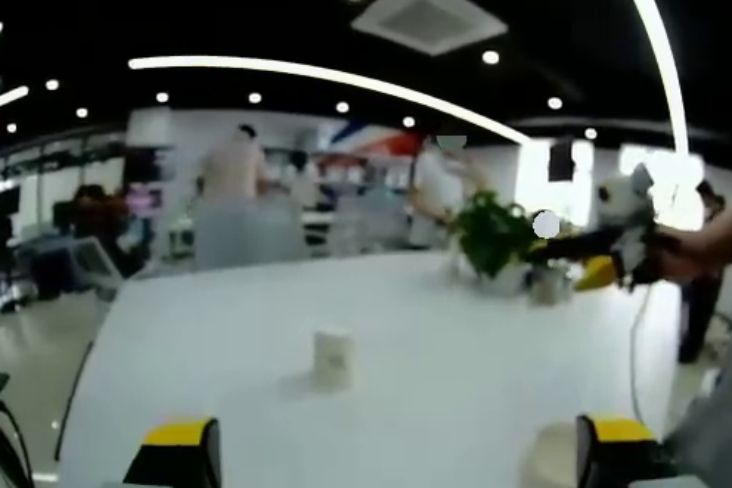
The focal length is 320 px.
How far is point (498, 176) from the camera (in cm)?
562.5
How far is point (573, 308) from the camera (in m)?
0.824
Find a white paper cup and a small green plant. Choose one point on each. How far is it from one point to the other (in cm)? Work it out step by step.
White paper cup: at (334, 345), depth ≈ 39.9 cm
Small green plant: at (495, 233), depth ≈ 82.1 cm
Difference in the image plane ≈ 42.0 cm
Depth difference = 82.1 - 39.9 = 42.2 cm
Total distance = √(difference in the image plane² + depth difference²) = √(42.0² + 42.2²) = 59.5 cm
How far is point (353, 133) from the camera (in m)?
5.164
